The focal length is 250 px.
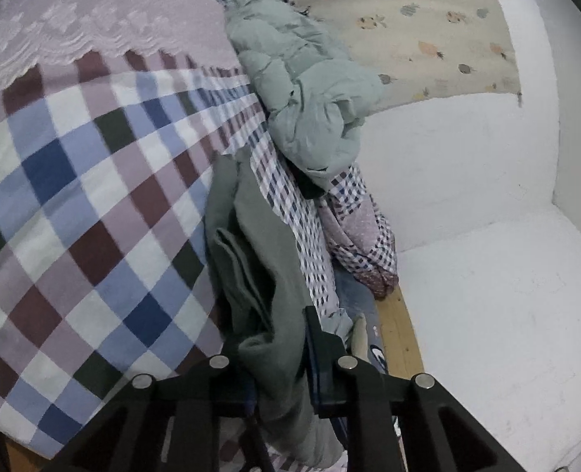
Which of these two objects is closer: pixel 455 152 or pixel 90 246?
pixel 90 246

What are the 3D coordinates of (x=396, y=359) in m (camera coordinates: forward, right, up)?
(1.143, 0.568, -0.640)

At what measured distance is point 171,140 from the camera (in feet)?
0.517

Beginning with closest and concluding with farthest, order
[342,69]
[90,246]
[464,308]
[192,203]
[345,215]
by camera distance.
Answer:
[90,246] → [192,203] → [342,69] → [345,215] → [464,308]

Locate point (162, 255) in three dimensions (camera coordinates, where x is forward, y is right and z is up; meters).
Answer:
(0.137, -0.076, -0.011)

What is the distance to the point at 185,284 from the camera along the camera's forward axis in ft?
0.497

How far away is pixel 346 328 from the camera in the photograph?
710mm

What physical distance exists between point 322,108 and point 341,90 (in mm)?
82

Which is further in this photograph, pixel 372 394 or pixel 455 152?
pixel 455 152

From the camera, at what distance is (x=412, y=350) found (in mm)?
1155

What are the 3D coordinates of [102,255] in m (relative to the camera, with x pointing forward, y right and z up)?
(0.101, -0.094, -0.008)

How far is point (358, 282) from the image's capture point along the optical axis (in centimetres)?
133.9

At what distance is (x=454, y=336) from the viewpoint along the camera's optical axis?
45.34 inches

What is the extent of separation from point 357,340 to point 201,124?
27.19 inches

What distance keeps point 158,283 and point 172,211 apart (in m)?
0.047

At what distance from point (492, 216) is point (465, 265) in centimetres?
58.5

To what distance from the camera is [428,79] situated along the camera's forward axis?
110.4 centimetres

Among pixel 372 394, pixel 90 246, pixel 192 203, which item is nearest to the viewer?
pixel 372 394

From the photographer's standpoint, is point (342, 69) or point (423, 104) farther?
point (423, 104)

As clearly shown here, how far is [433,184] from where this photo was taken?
1.495 metres

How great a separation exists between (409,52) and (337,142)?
3.439ft

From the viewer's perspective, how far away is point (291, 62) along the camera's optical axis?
581 mm

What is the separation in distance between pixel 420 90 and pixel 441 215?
35.88 inches
